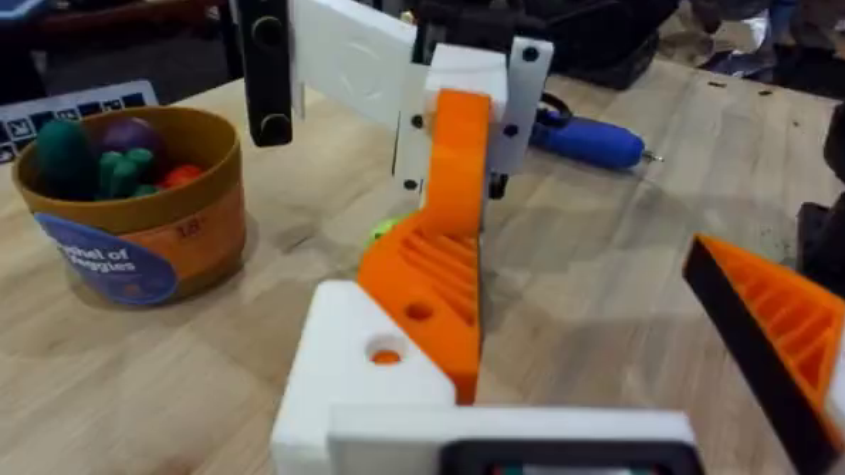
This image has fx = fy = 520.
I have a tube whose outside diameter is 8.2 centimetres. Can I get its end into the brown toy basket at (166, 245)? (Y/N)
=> Y.
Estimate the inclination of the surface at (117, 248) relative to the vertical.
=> 5 deg.
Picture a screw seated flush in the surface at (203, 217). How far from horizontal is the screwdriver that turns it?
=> 5 deg.
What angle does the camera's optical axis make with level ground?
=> 38 deg.
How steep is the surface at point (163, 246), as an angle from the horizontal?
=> 84 deg.
